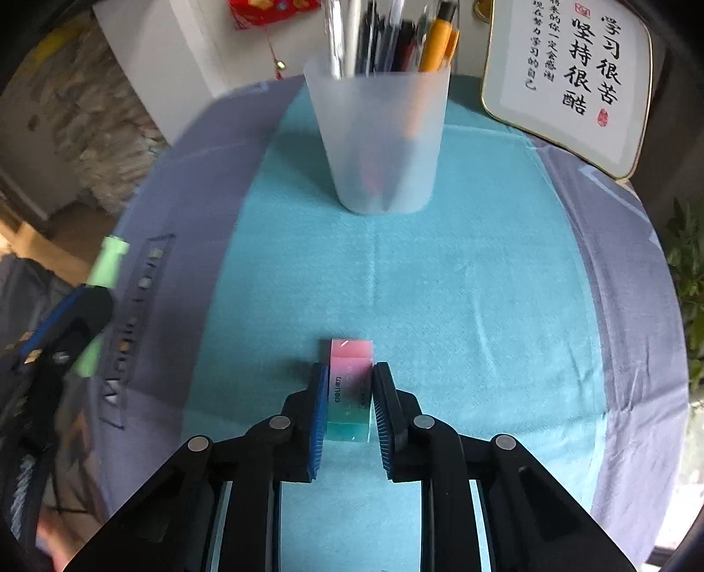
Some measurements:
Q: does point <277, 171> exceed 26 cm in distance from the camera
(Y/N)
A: N
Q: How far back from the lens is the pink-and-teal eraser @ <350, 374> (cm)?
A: Around 11.9 cm.
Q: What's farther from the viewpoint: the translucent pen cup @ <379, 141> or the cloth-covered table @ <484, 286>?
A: It's the cloth-covered table.
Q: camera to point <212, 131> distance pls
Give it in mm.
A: Approximately 252 mm.
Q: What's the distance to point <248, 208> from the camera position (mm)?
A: About 185 mm.
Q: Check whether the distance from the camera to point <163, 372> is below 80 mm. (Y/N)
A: N
